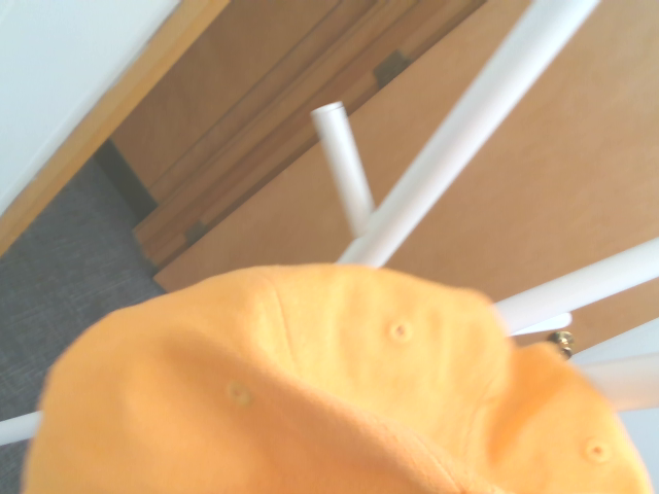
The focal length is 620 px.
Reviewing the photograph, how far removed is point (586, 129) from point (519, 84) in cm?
122.2

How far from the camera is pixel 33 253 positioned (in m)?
1.579

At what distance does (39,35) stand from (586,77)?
112.8 cm

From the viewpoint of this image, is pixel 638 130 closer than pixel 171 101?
Yes

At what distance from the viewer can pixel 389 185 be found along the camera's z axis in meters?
1.492

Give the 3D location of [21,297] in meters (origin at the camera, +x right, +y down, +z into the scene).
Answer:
(-0.737, 0.135, 1.500)

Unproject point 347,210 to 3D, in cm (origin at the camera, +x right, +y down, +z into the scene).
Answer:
(0.8, -1.5, 29.7)

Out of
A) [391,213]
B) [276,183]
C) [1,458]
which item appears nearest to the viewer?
[391,213]

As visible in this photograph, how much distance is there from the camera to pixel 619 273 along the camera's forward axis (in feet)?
1.044

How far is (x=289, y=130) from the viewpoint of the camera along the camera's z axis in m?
1.538

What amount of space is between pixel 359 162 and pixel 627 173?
589 mm

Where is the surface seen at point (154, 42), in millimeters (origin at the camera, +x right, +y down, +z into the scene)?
(-174, -197, 622)

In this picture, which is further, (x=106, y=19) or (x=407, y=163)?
(x=407, y=163)

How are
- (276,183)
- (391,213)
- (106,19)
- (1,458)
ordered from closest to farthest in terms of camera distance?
(391,213) → (106,19) → (1,458) → (276,183)

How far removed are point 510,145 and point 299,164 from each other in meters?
0.504

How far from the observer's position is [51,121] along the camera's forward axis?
0.648 m

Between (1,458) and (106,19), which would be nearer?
(106,19)

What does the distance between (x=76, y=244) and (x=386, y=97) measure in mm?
927

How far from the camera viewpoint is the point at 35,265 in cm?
157.0

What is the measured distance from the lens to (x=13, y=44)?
1.708 feet

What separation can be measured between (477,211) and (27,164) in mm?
1065

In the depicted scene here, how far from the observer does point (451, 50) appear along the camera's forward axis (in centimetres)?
131.7

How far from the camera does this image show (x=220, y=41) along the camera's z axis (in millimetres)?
1577
